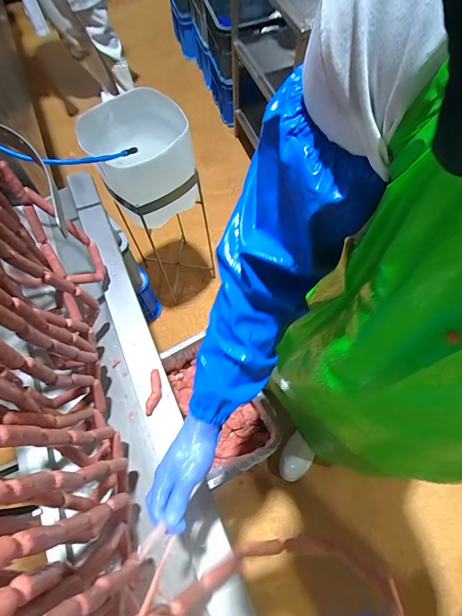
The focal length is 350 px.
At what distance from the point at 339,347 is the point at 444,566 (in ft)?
4.064

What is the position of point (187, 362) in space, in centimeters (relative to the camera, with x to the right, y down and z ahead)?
(-13.2, 16.6, 107.0)

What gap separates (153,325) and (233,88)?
1306mm

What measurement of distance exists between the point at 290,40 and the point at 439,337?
176.1cm

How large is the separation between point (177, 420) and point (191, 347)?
0.890ft

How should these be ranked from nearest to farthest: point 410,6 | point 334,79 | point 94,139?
point 410,6, point 334,79, point 94,139

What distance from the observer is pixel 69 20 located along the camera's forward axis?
69.84 inches

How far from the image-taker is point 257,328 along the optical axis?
1.327 ft

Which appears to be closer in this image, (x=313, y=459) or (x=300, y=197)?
(x=300, y=197)

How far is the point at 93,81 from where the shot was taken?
2.215m

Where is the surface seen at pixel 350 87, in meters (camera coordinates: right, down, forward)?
(0.069, -0.128, 0.205)

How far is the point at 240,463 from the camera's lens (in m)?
0.844

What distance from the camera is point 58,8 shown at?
5.613ft

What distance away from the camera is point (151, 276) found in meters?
1.520

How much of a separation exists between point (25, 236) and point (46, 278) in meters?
0.121

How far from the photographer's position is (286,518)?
1221 mm

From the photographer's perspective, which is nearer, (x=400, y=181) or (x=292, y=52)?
(x=400, y=181)

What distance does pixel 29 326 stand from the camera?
49.5 centimetres

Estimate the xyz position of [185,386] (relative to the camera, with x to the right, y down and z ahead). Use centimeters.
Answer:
(-13.3, 22.9, 102.9)

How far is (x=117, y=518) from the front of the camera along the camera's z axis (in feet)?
2.041

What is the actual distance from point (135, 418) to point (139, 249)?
101.0 cm

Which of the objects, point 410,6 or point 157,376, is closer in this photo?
point 410,6

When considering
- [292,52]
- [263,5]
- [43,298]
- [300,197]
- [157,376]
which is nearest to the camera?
[300,197]
